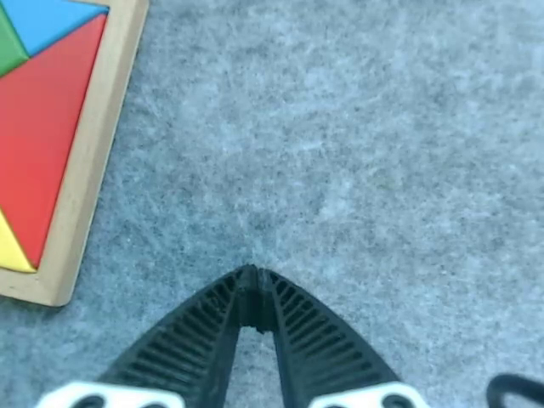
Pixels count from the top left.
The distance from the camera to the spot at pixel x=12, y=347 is 13 cm.
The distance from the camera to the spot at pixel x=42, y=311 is 14 cm.
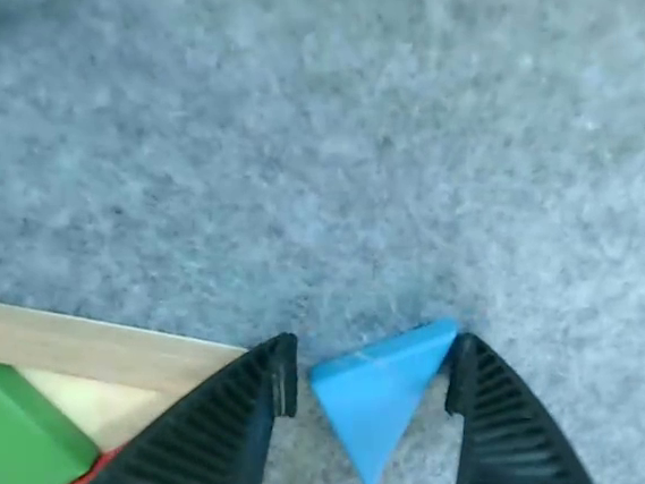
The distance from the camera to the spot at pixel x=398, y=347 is 11 cm.
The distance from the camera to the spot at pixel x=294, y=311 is 11 cm.
